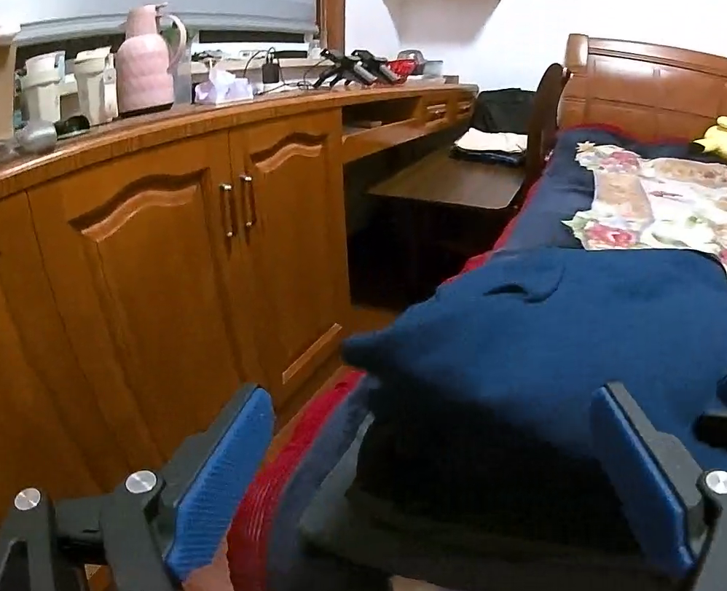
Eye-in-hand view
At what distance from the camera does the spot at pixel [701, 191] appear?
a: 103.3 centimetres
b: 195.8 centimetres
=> a
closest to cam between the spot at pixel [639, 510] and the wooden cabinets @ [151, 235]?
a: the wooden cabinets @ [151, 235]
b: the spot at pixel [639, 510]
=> b
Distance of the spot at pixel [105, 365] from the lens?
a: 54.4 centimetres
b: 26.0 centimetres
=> a
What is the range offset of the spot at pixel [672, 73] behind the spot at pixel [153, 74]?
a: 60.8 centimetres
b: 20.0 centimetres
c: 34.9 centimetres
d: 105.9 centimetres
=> a
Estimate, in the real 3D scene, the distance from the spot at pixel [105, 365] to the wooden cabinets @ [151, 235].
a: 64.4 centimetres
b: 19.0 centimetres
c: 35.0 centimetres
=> b
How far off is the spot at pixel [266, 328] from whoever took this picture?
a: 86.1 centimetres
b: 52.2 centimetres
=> a
